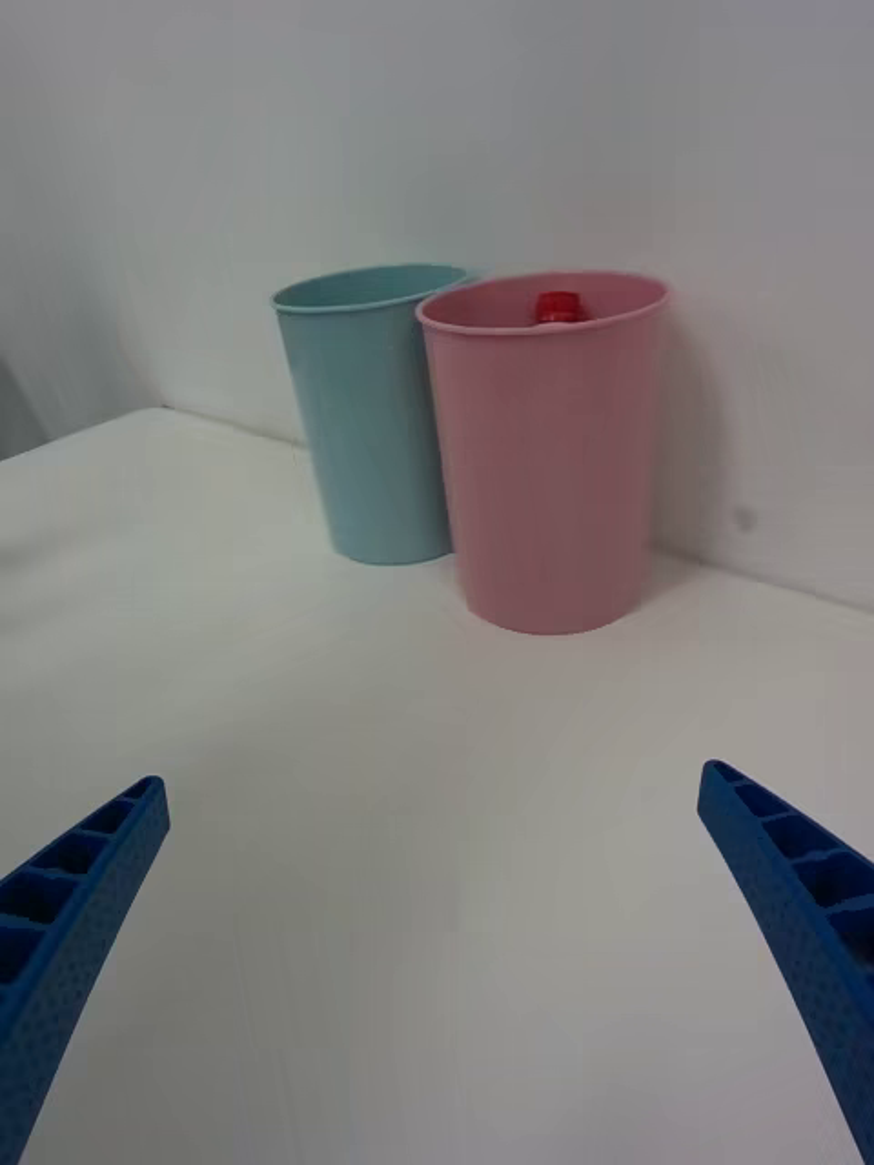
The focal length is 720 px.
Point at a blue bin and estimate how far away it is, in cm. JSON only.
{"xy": [355, 361], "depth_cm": 52.8}
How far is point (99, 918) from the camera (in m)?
0.11
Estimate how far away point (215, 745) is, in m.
0.47
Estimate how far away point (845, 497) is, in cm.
48.0
